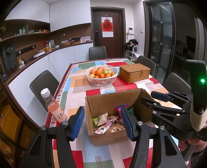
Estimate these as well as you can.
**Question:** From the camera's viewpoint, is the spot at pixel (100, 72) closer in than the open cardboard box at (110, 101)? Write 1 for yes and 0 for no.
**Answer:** 0

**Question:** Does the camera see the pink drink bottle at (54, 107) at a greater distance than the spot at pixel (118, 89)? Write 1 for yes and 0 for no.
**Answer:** 0

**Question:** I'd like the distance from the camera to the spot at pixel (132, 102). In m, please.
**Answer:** It's about 0.337 meters away.

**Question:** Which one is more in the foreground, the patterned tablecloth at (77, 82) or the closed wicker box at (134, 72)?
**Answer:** Pretty sure it's the closed wicker box.

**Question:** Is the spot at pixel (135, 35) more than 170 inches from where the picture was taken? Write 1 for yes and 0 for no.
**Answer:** 0

